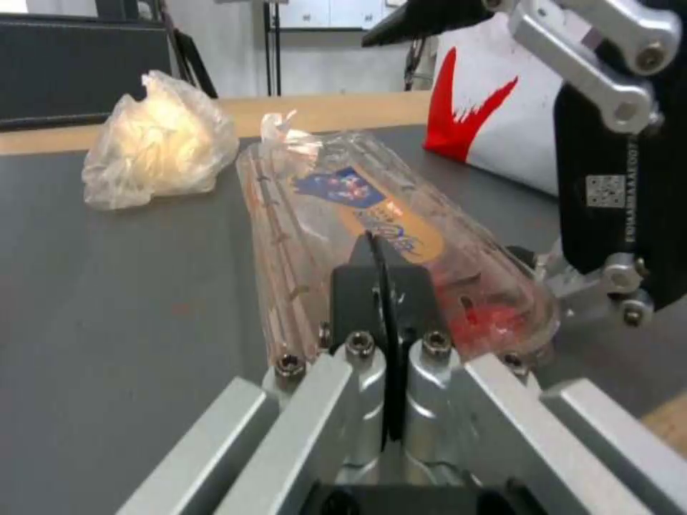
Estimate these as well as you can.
If I'm looking through this camera, how far away is the point at [675, 317]?
Answer: 16.7cm
Find the depth of the point at [133, 471].
Answer: 11.4cm
How far are the point at [74, 378] and the point at [307, 85] from each other?
Answer: 295.8cm
I'd like the distance from the camera to the point at [662, 423].
Answer: 12.6cm
which of the point at [307, 85] and the point at [481, 307] does the camera see from farther away
Answer: The point at [307, 85]
what is distance of the point at [134, 66] to the camera
Answer: 45.9cm
Say whether the point at [74, 378] is located less than 22cm from the camera that shot this. Return a boolean.
Answer: True
